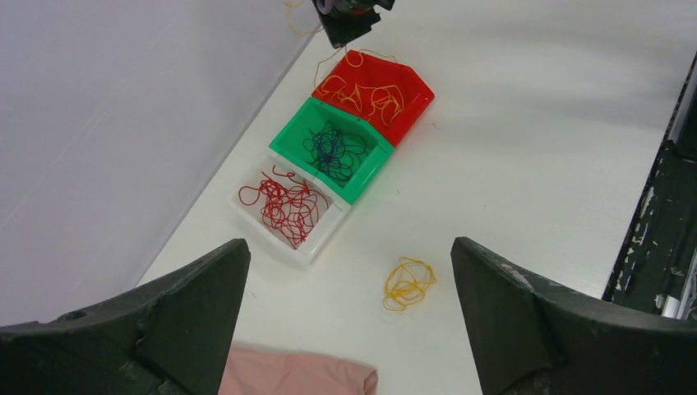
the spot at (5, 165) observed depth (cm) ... 49.9
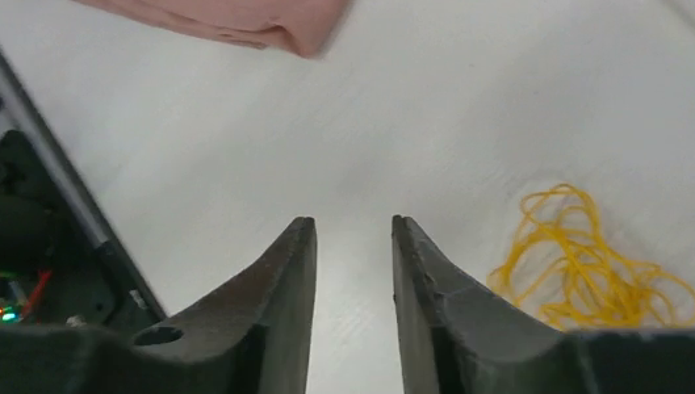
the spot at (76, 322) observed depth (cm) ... 42.5
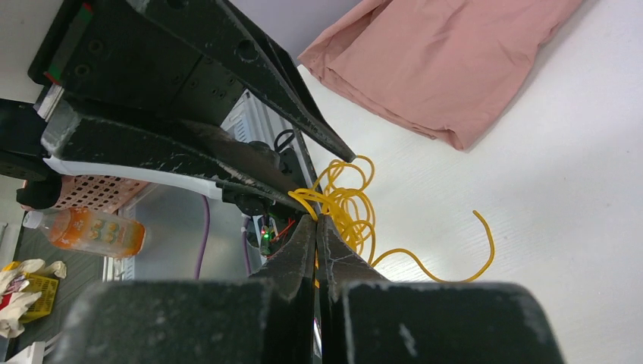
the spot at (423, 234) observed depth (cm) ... 40.5
